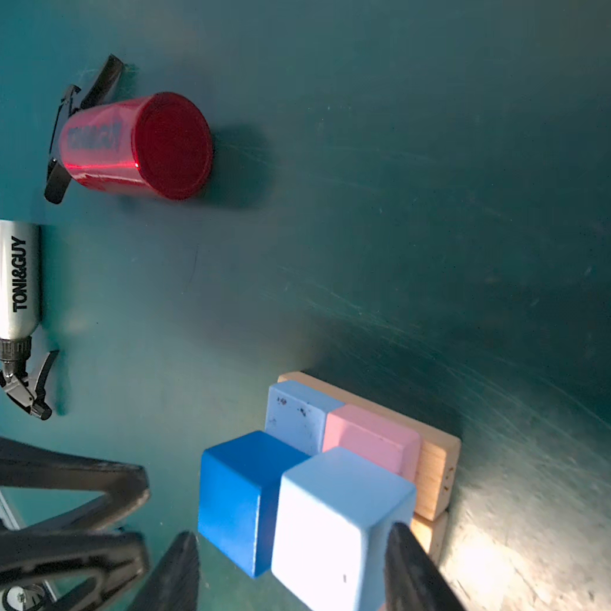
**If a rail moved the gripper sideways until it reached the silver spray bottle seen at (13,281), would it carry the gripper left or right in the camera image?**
left

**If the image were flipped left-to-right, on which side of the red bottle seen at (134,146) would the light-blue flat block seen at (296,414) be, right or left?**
left

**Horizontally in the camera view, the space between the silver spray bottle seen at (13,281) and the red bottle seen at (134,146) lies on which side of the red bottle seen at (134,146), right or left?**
left

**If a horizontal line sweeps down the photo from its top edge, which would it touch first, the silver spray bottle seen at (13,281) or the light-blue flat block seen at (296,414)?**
the silver spray bottle

